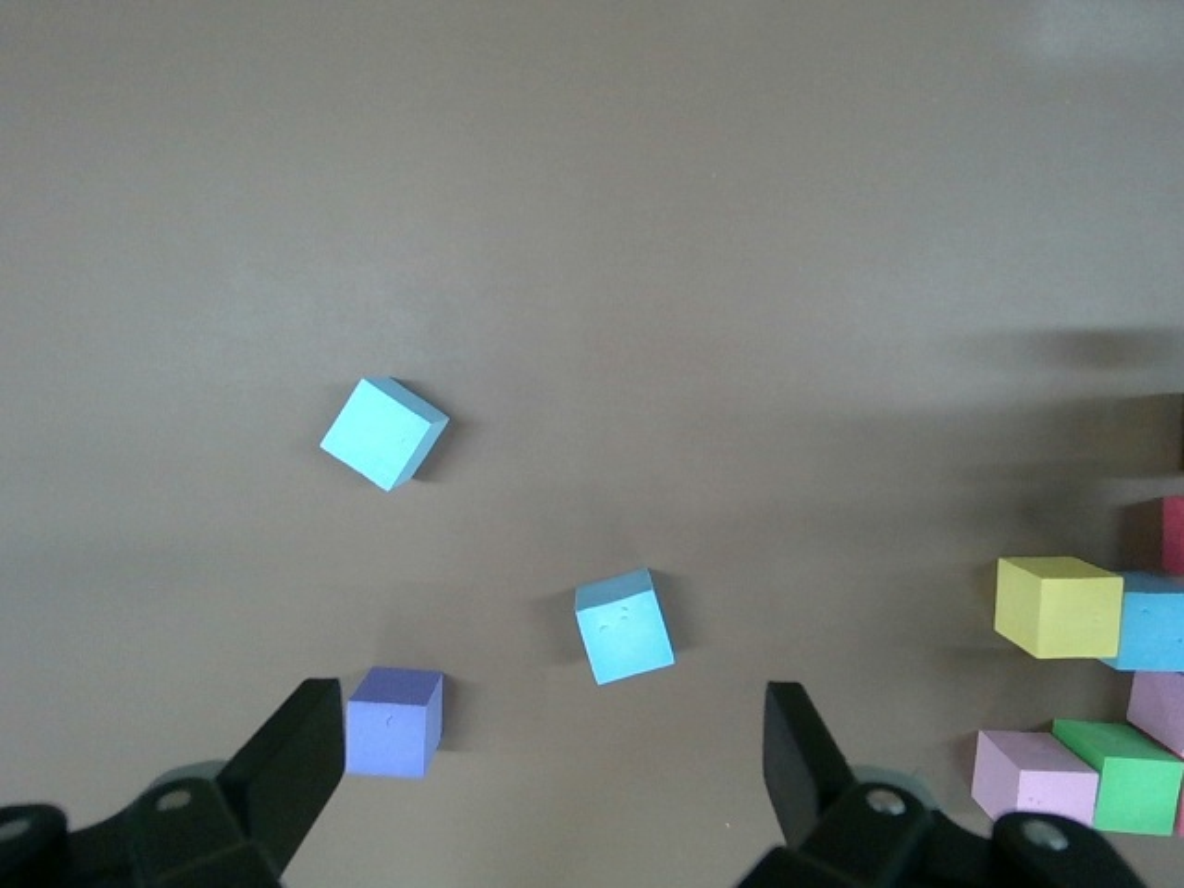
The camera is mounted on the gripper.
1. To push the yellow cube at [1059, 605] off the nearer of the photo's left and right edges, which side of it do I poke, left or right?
left
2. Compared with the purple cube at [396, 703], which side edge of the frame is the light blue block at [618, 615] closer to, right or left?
right
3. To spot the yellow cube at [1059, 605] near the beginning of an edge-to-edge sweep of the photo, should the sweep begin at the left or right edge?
right
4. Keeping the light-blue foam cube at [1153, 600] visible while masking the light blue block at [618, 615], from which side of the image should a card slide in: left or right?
left
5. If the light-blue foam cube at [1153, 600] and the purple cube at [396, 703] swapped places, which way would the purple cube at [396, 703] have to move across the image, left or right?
right
